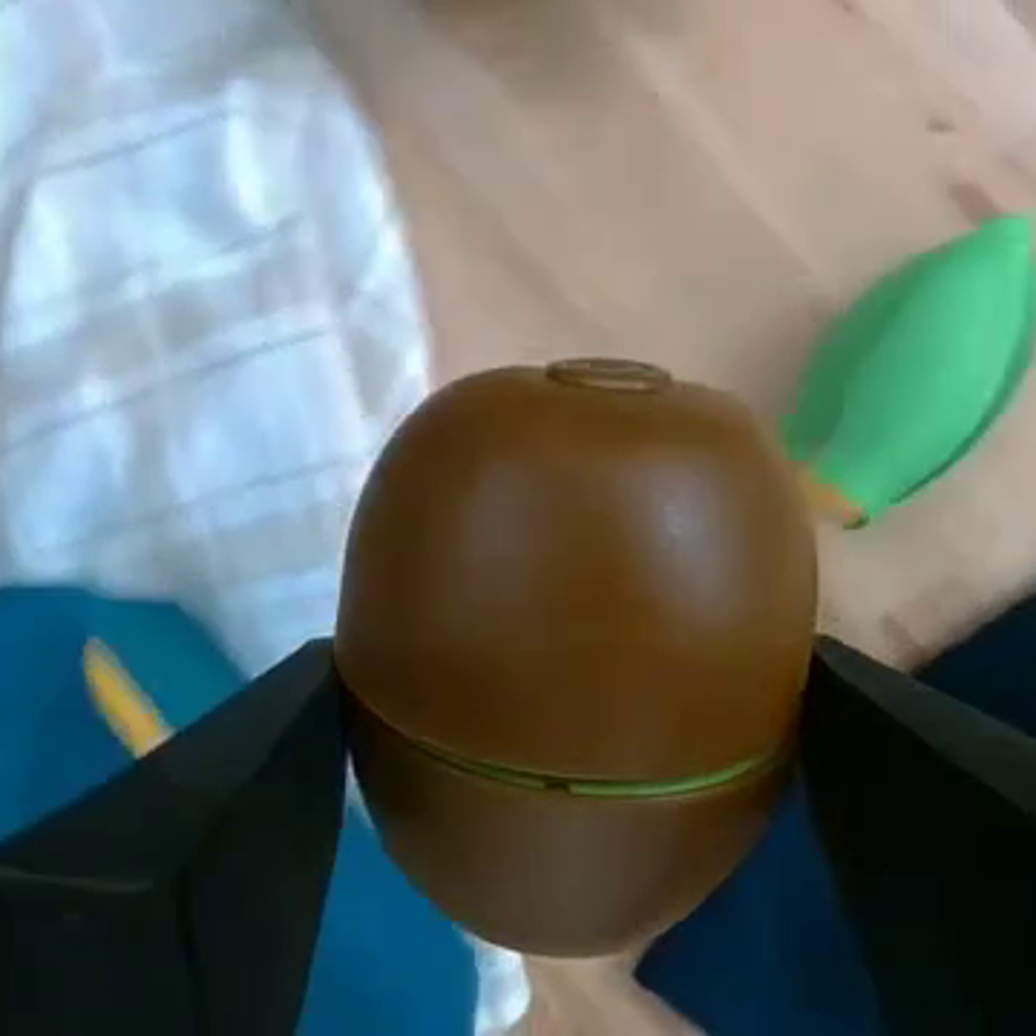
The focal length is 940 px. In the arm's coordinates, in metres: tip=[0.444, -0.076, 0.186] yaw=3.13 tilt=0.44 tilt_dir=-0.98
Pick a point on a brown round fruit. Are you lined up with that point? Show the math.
Brown round fruit: at (576, 648)
Going straight down, the gripper lands at: (582, 679)
Offset right in the image ≈ 0.004 m
Offset up in the image ≈ 0.007 m
Image right, in the arm's axes = (cos(yaw), sin(yaw)) = (cos(3.13), sin(3.13)) = (-1.000, 0.012)
Image up, in the arm's axes = (-sin(yaw), cos(yaw)) = (-0.012, -1.000)
Move = offset right · image right + offset up · image up = 0.004 · (-1.000, 0.012) + 0.007 · (-0.012, -1.000) = (-0.004, -0.007) m
New position = tip + move = (0.444, -0.076) + (-0.004, -0.007) = (0.440, -0.083) m
Distance to move = √((-0.004)² + (-0.007)²) = 0.008 m
Lined up (within 0.02 m)? 0.008 < 0.02, so yes
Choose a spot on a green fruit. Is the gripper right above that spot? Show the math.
Green fruit: at (922, 358)
Going straight down, the gripper lands at: (582, 679)
Offset right in the image ≈ 0.061 m
Offset up in the image ≈ 0.061 m
Image right, in the arm's axes = (cos(yaw), sin(yaw)) = (cos(3.13), sin(3.13)) = (-1.000, 0.012)
Image up, in the arm's axes = (-sin(yaw), cos(yaw)) = (-0.012, -1.000)
Move = offset right · image right + offset up · image up = 0.061 · (-1.000, 0.012) + 0.061 · (-0.012, -1.000) = (-0.062, -0.060) m
New position = tip + move = (0.444, -0.076) + (-0.062, -0.060) = (0.382, -0.136) m
Distance to move = √((-0.062)² + (-0.060)²) = 0.086 m
Lined up (within 0.02 m)? 0.086 ≥ 0.02, so no
